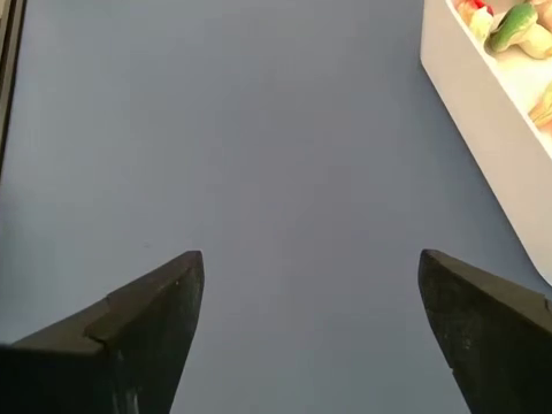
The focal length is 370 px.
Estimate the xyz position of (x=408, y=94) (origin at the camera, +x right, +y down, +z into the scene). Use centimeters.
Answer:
(8.1, -6.8, 22.5)

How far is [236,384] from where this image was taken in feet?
0.57

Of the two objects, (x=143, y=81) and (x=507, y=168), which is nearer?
(x=507, y=168)

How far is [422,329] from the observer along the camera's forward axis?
0.17 metres

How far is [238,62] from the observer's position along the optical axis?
26.3cm

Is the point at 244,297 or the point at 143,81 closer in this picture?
the point at 244,297

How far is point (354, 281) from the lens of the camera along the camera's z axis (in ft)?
0.60

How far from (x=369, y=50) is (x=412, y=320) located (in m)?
0.17

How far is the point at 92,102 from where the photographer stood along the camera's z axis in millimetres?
274

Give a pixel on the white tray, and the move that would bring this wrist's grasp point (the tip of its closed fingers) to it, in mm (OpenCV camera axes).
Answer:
(531, 173), offset (92, -32, 39)

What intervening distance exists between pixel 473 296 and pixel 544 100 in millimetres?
168

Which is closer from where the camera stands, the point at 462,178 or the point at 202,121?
the point at 462,178

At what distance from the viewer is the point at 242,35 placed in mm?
275

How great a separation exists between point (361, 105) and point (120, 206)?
161 mm

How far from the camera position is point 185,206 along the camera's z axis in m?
0.22

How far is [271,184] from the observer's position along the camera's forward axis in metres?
0.22

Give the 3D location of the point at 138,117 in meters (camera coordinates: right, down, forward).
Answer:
(-0.096, -0.062, 0.259)
